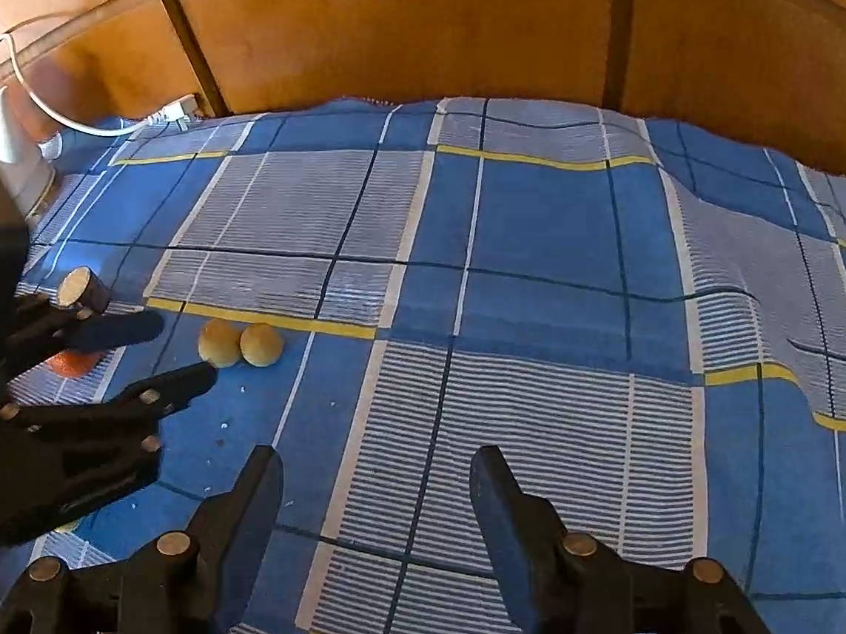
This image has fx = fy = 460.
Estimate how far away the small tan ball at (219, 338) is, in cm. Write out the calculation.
Real size ~ 2.6 cm
Opposite edges: (219, 319), (219, 367)
Size in pixels = 367 - 319 = 48 px
Depth = focal length * real size / size in pixels = 460 * 2.6 / 48 = 24.9 cm
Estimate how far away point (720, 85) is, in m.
0.259
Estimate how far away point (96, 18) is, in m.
0.320
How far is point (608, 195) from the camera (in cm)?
26.2
